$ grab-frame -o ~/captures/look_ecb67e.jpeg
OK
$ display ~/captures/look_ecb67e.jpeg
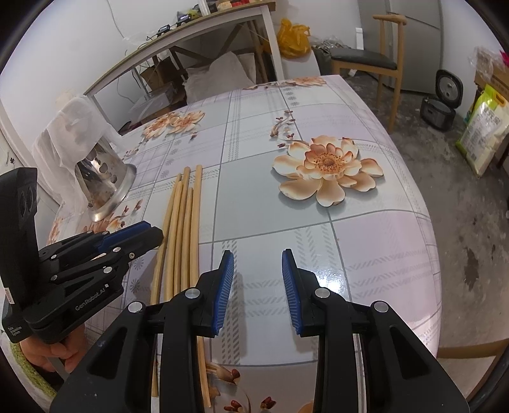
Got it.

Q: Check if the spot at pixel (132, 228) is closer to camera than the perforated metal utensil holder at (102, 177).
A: Yep.
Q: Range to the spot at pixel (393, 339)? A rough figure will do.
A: Approx. 5 centimeters.
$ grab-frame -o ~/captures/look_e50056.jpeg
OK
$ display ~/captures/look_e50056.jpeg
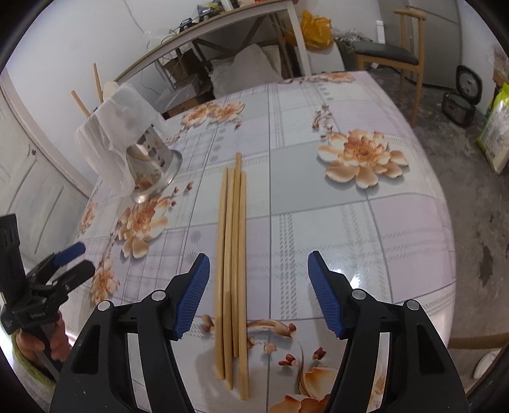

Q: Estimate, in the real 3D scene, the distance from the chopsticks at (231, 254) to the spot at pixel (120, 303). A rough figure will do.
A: Approx. 17 centimeters.
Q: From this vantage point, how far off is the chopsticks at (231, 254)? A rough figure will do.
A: Approx. 18 centimeters.
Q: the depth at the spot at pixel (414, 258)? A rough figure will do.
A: Approx. 12 centimeters.
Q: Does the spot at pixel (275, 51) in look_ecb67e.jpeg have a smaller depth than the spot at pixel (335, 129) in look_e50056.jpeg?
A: Nope.
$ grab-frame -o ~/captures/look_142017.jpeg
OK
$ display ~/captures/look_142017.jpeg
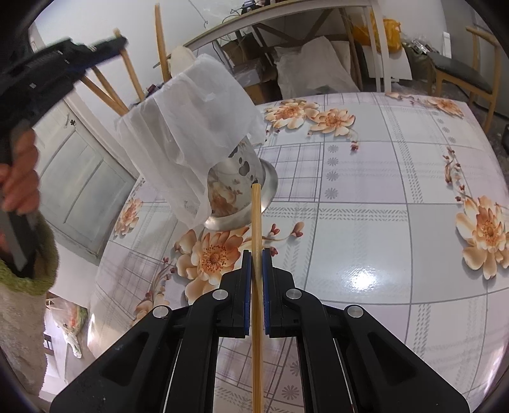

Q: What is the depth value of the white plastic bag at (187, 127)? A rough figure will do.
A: Approx. 12 centimeters.
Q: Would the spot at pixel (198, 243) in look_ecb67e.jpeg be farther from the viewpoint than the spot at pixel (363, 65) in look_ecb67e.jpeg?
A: Nope.
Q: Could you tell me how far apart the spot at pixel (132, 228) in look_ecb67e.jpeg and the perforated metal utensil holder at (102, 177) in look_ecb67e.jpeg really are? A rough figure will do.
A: Approx. 12 centimeters.
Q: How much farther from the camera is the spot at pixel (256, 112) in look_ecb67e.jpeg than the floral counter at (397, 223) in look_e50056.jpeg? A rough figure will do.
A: 13 centimeters.
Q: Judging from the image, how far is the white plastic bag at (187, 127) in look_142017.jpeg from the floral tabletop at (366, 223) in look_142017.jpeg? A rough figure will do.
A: Approx. 17 centimeters.
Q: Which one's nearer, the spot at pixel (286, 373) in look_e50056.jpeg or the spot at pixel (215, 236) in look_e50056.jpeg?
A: The spot at pixel (286, 373) in look_e50056.jpeg.
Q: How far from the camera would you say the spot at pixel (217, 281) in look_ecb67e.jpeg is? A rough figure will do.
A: Approx. 9 centimeters.
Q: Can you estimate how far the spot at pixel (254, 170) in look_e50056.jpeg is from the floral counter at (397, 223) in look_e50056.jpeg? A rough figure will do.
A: Approx. 17 centimeters.
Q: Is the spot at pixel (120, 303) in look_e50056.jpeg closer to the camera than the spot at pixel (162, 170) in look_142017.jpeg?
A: Nope.
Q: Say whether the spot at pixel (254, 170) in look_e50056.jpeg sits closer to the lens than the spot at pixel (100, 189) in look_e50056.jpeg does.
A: Yep.
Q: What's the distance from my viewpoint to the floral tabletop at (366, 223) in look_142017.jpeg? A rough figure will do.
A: Approx. 17 centimeters.
